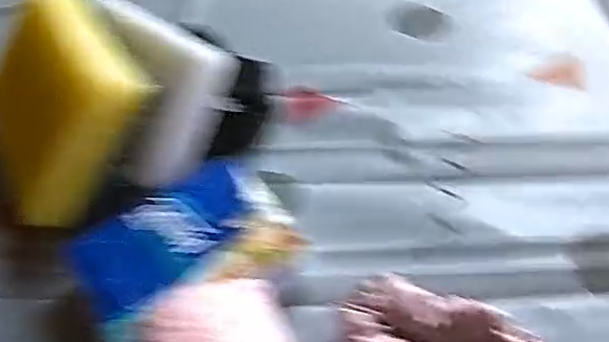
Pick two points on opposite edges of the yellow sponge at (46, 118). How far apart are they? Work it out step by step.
Actual size ≈ 7.6 cm
Edges: (9, 183), (102, 20)
Size in pixels = √((102 - 9)² + (183 - 20)²) = 188 px
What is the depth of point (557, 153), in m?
0.252
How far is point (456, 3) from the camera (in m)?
0.334
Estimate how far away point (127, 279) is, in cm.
20.7
